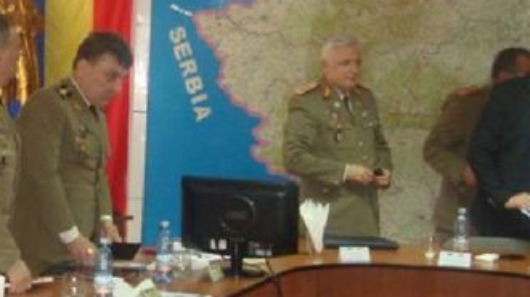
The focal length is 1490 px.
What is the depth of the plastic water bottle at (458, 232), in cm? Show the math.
Opposite edges: (460, 207), (459, 251)
Real size: about 17.4 cm
Apparent size = sqrt((460 - 459)^2 + (251 - 207)^2) = 44 px
Distance = focal length * real size / apparent size = 1490 * 17.4 / 44 = 589.2 cm
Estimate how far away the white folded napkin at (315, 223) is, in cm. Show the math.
Opposite edges: (319, 201), (312, 251)
Real size: about 20.2 cm
Apparent size = sqrt((319 - 312)^2 + (251 - 201)^2) = 50 px
Distance = focal length * real size / apparent size = 1490 * 20.2 / 50 = 602.0 cm
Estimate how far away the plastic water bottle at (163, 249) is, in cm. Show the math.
Opposite edges: (163, 220), (163, 286)
Real size: about 22.9 cm
Apparent size = 286 - 220 = 66 px
Distance = focal length * real size / apparent size = 1490 * 22.9 / 66 = 517.0 cm
